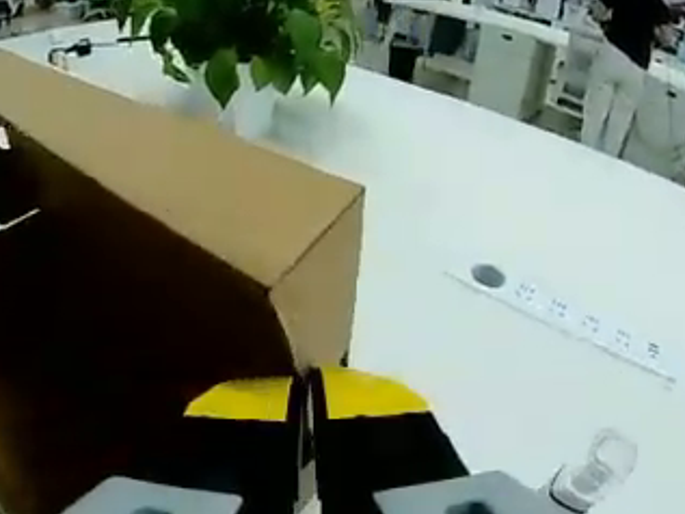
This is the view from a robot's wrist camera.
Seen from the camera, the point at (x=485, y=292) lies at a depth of 18 inches.
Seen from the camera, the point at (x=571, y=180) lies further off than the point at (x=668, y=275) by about 8 inches.
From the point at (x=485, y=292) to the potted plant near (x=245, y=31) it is 18 inches.
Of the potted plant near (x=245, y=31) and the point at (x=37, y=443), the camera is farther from the potted plant near (x=245, y=31).
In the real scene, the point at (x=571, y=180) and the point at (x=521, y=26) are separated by 103 inches, point to point.
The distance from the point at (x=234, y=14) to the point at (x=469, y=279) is 17 inches.
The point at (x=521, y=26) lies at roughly 107 inches from the camera.
